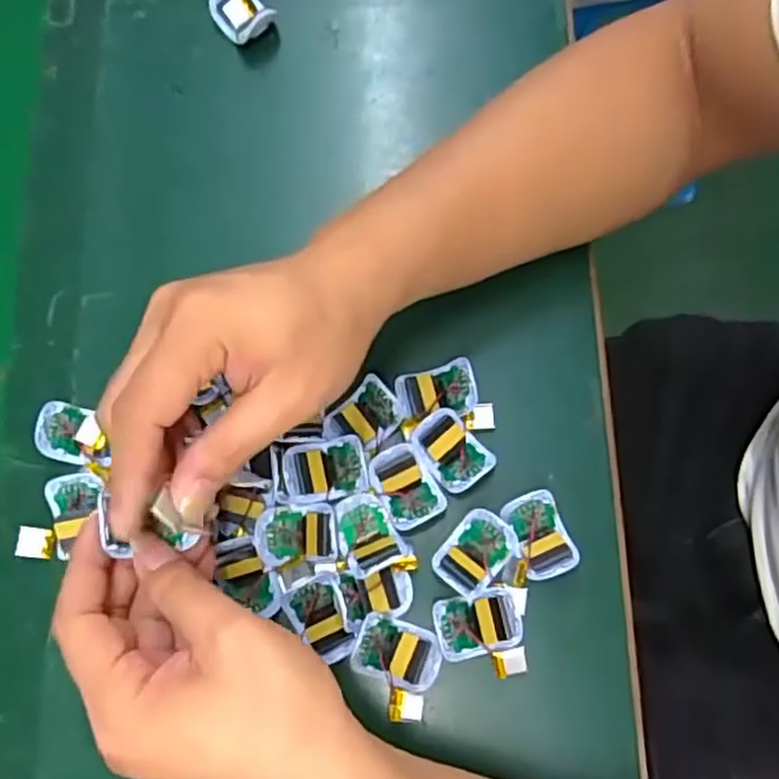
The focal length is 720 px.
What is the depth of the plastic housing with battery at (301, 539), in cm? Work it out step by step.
Endpoints: (254, 538), (335, 538)
Actual size ≈ 4.1 cm
Size in pixels = 335 - 254 = 81 px
Depth = focal length × actual size / size in pixels = 720 × 4.1 / 81 = 36.4 cm
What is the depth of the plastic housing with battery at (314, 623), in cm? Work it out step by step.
Endpoints: (304, 579), (336, 663)
Actual size ≈ 4.4 cm
Size in pixels = √((336 - 304)² + (663 - 579)²) = 90 px
Depth = focal length × actual size / size in pixels = 720 × 4.4 / 90 = 35.2 cm
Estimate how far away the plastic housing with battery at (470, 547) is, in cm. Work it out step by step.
Endpoints: (505, 522), (448, 585)
Actual size ≈ 4.3 cm
Size in pixels = √((505 - 448)² + (585 - 522)²) = 85 px
Depth = focal length × actual size / size in pixels = 720 × 4.3 / 85 = 36.4 cm
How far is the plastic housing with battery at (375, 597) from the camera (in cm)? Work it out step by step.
Endpoints: (341, 599), (413, 585)
Actual size ≈ 3.6 cm
Size in pixels = √((413 - 341)² + (599 - 585)²) = 73 px
Depth = focal length × actual size / size in pixels = 720 × 3.6 / 73 = 35.5 cm
